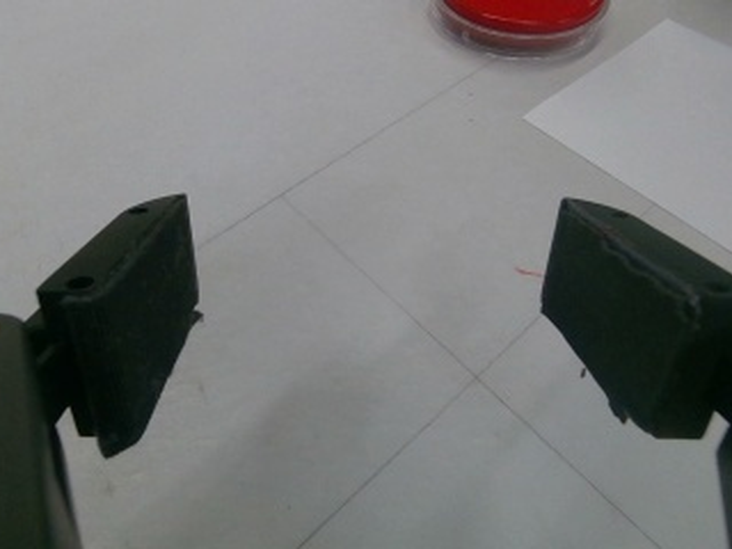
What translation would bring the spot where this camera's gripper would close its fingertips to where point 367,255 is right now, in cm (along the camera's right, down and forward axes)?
(0.1, -0.2, 5.7)

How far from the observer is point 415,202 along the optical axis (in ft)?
0.583

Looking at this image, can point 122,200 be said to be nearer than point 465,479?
No

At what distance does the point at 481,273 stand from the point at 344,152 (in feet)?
0.234

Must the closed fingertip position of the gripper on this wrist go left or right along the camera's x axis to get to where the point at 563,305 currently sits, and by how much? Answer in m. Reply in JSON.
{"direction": "right", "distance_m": 0.042}

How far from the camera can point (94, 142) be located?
0.627 ft

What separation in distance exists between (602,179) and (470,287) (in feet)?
0.233

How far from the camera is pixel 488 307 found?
15.6cm

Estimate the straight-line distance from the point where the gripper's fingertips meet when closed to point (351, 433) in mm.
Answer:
54

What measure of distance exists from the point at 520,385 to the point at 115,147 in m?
0.170

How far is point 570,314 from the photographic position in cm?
10.2

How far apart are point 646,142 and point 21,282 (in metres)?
0.230

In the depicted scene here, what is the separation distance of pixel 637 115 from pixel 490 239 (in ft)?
0.302

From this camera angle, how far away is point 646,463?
0.432ft

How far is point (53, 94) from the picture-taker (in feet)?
0.678

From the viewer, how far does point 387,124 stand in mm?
200

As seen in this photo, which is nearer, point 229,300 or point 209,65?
point 229,300

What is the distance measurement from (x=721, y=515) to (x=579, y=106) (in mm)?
152

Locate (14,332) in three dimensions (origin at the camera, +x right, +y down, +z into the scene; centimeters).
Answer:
(-5.0, 0.8, 6.7)

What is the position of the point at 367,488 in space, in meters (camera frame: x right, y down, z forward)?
(0.000, 0.054, 0.126)

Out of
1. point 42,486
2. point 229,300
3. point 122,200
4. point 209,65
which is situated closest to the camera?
point 42,486

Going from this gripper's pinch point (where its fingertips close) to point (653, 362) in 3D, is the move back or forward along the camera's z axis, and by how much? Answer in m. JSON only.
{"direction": "back", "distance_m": 0.029}

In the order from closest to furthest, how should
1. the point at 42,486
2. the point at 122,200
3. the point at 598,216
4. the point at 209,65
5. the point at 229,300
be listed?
the point at 42,486, the point at 598,216, the point at 229,300, the point at 122,200, the point at 209,65

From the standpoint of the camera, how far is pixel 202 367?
0.142 metres

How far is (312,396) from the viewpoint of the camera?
0.138 m

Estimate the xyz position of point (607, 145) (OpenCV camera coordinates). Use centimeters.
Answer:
(9.3, -5.0, 19.6)

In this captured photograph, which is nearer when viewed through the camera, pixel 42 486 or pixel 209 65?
pixel 42 486
